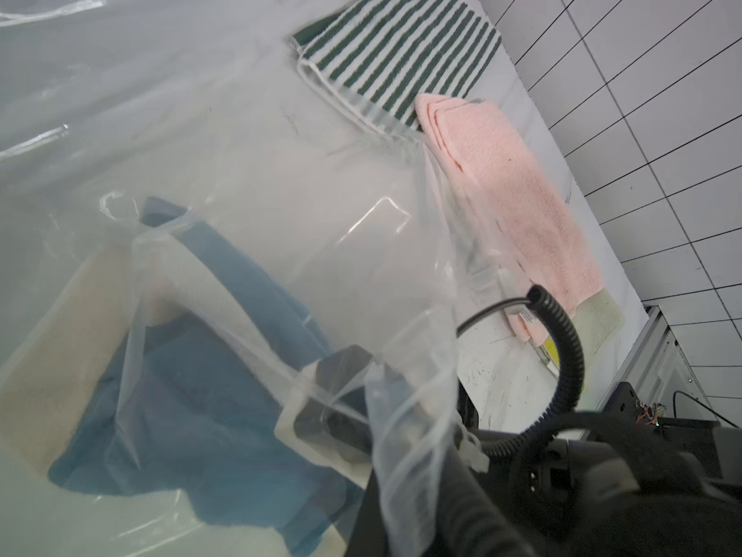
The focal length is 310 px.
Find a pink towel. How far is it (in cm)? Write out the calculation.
Position in the image: (471, 132)
Edge pixels: (442, 96), (585, 299)
Apparent size = √((585 - 442)² + (299 - 96)²) = 248 px
True size ≈ 33.4 cm
Depth = focal length · true size / apparent size = 310 · 33.4 / 248 = 41.8 cm
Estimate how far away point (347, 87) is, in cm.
36.5
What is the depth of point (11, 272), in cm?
20.5
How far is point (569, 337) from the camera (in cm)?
14.1
